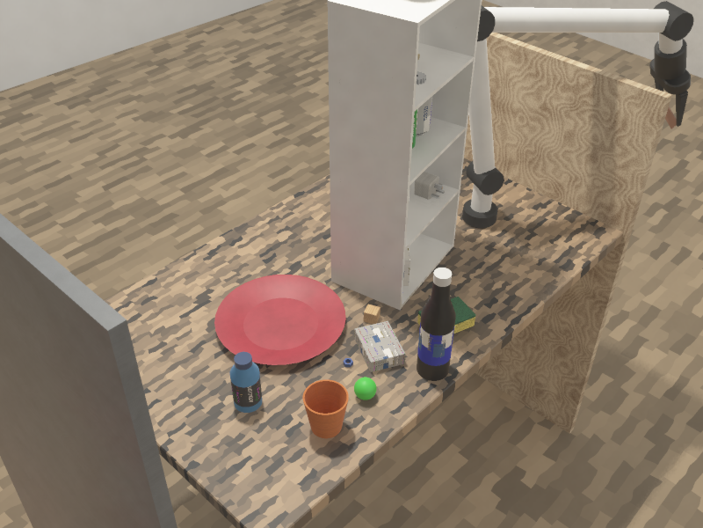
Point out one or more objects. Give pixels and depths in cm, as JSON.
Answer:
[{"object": "plug", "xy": [427, 186], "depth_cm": 157.0}, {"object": "bottle", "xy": [437, 329], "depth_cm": 133.9}]

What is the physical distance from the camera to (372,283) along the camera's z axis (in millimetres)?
1567

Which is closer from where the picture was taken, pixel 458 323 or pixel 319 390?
pixel 319 390

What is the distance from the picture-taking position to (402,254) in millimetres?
1477

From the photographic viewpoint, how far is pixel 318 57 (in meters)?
4.073

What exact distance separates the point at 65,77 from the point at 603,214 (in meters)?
3.009

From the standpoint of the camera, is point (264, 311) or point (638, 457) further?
point (638, 457)

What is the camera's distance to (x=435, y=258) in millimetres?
1680

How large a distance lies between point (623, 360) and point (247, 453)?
1.527 m

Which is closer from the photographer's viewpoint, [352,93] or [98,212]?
[352,93]

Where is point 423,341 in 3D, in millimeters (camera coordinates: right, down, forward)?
(127, 136, 1373)

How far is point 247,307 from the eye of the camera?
5.114ft

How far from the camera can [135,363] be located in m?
0.759

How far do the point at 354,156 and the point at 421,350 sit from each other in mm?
367

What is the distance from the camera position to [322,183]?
191.1 centimetres

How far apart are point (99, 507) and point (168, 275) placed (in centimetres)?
61.7

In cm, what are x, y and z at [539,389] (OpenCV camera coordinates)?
(53.1, 35.4, 221.8)

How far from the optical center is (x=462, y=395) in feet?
7.614
